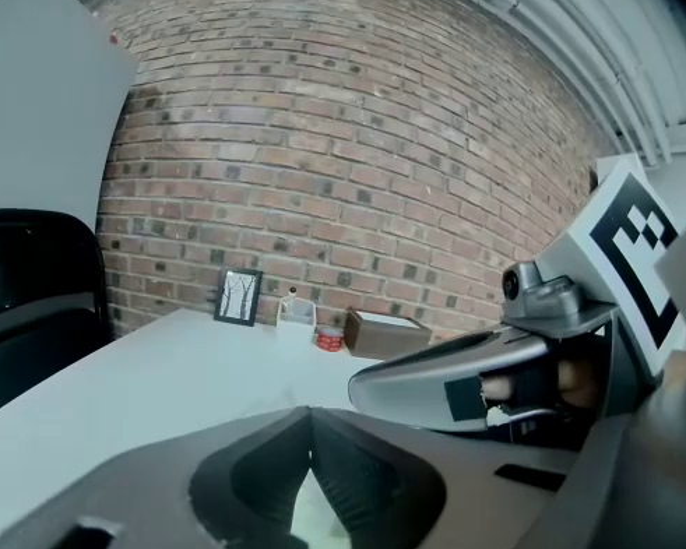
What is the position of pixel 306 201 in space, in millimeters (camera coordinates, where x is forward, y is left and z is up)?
(553, 93, 196)

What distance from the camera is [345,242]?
0.585 meters

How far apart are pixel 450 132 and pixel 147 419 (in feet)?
3.210

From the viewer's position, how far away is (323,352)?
467 mm

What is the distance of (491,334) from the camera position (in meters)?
0.110

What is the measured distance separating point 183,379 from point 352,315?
408 mm

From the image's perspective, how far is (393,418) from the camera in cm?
9.4

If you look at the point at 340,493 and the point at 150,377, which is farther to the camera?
the point at 150,377

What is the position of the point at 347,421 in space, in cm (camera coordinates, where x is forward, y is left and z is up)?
(7.6, -0.4, -6.1)

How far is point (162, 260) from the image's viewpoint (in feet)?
1.569

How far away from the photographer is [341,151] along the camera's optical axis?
55.7cm

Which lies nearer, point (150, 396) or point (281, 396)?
point (150, 396)

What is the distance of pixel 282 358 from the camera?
39.6 cm

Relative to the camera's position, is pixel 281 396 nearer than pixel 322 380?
Yes

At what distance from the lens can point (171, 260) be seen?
48.5 centimetres

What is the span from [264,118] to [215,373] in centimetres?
64.5

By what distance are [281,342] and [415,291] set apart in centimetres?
42.5
